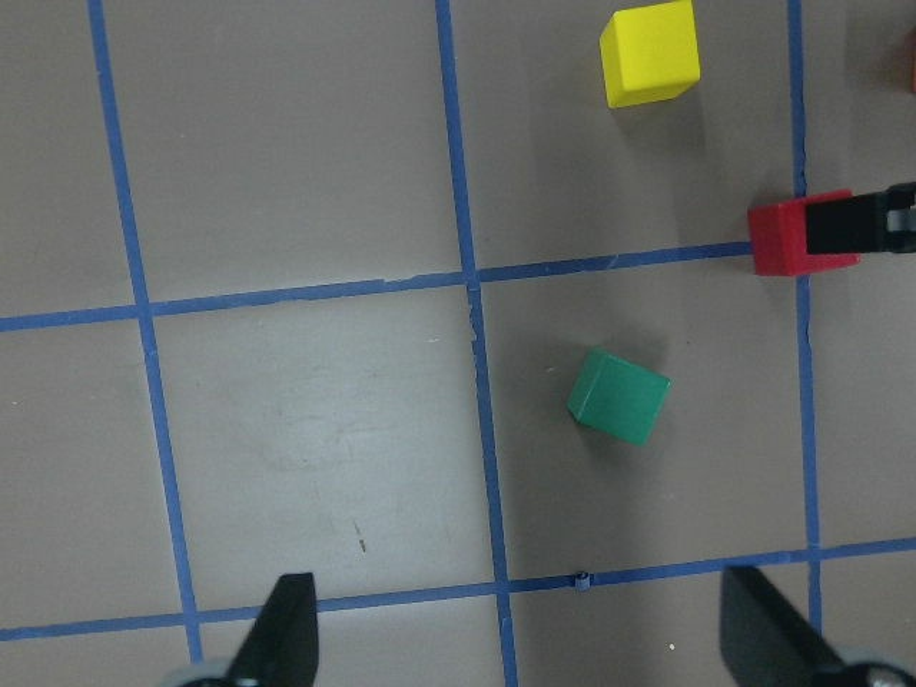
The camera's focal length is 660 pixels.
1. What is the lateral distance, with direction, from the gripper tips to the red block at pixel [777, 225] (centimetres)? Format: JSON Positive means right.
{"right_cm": 19.3}
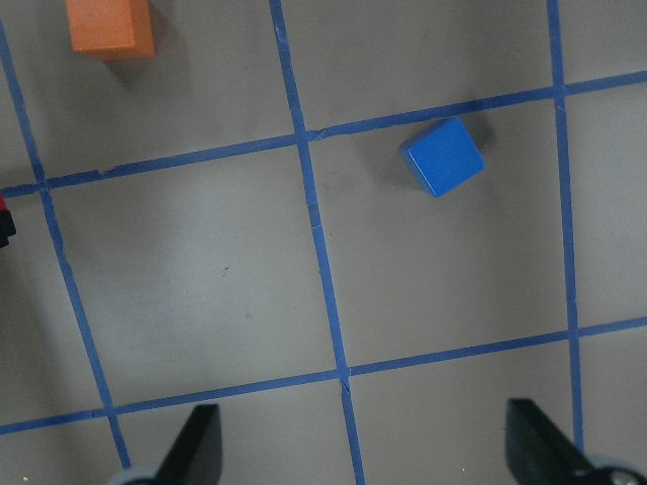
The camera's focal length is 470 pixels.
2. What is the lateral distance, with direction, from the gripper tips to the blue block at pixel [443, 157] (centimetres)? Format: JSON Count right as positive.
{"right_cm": 8.4}
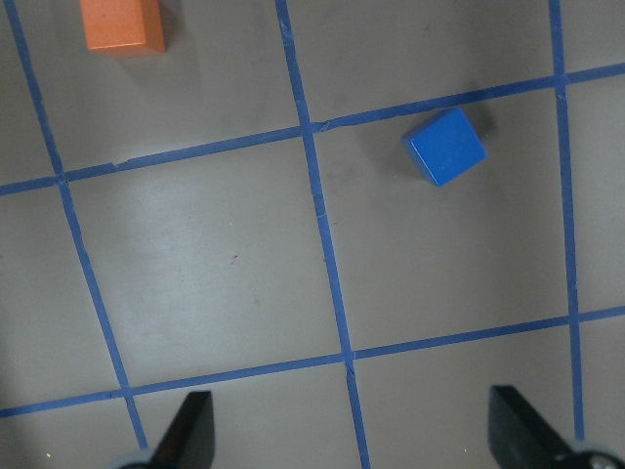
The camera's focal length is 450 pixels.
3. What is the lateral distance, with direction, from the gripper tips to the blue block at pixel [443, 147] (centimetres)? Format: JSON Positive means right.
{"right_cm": 9.6}
